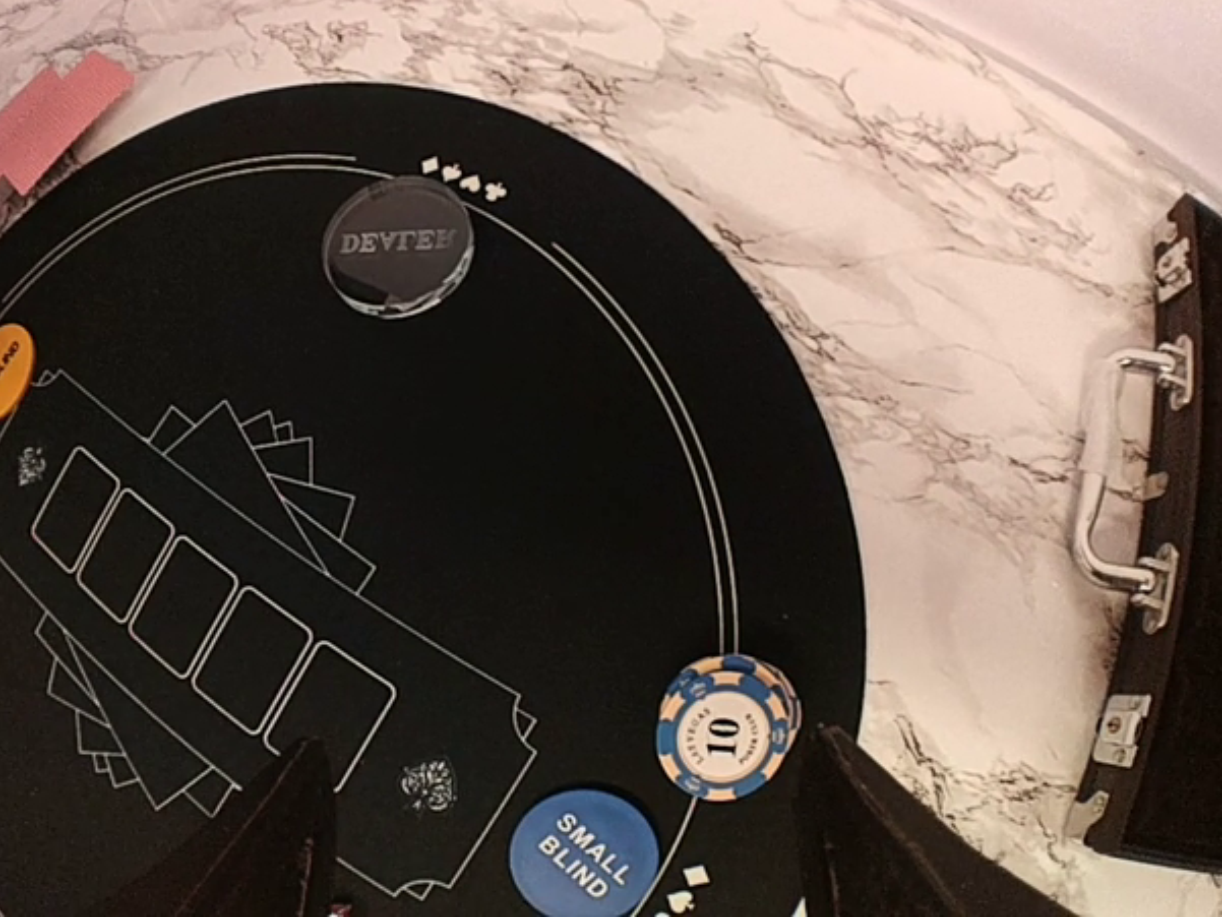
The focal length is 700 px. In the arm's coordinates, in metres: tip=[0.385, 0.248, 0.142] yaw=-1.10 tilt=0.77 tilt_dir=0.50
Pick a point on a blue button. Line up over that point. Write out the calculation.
Blue button: pixel (584, 846)
Spot straight below the gripper: (578, 707)
Gap right in the picture ≈ 0.001 m
Gap up in the picture ≈ -0.048 m
Picture right, in the arm's axes = (cos(yaw), sin(yaw)) = (cos(-1.10), sin(-1.10)) = (0.454, -0.891)
Picture up, in the arm's axes = (-sin(yaw), cos(yaw)) = (0.891, 0.454)
Move = gap right * picture right + gap up * picture up = 0.001 * (0.454, -0.891) + (-0.048) * (0.891, 0.454) = (-0.042, -0.023) m
New position = tip + move = (0.385, 0.248) + (-0.042, -0.023) = (0.343, 0.225) m
Length of the move = sqrt((-0.042)^2 + (-0.023)^2) = 0.048 m
Lined up before moving (within 0.02 m)? 0.048 >= 0.02, so no
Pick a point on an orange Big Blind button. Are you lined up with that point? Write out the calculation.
Orange Big Blind button: pixel (1, 369)
Spot straight below the gripper: (578, 707)
Gap right in the picture ≈ -0.274 m
Gap up in the picture ≈ 0.130 m
Picture right, in the arm's axes = (cos(yaw), sin(yaw)) = (cos(-1.10), sin(-1.10)) = (0.454, -0.891)
Picture up, in the arm's axes = (-sin(yaw), cos(yaw)) = (0.891, 0.454)
Move = gap right * picture right + gap up * picture up = -0.274 * (0.454, -0.891) + 0.130 * (0.891, 0.454) = (-0.009, 0.303) m
New position = tip + move = (0.385, 0.248) + (-0.009, 0.303) = (0.376, 0.551) m
Length of the move = sqrt((-0.009)^2 + 0.303^2) = 0.303 m
Lined up (within 0.02 m)? 0.303 >= 0.02, so no
